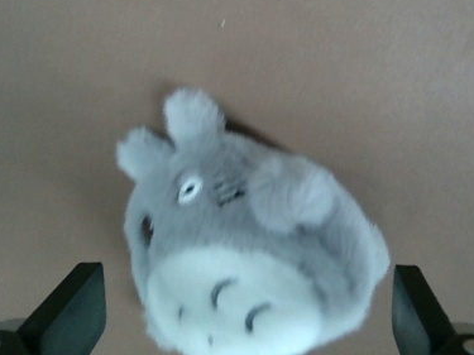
**Need the left-right offset of the plush toy at <259, 263> wrt the fingertips. (in metres)**
right 0.004 meters

**What's the tool-frame vertical offset between the gripper's line and the plush toy at <259, 263>, in metres?**
up 0.016 meters

**Depth reading at the plush toy at <259, 263>?
(a) 0.035 meters (b) 0.091 meters (c) 0.056 meters (d) 0.148 meters**
d

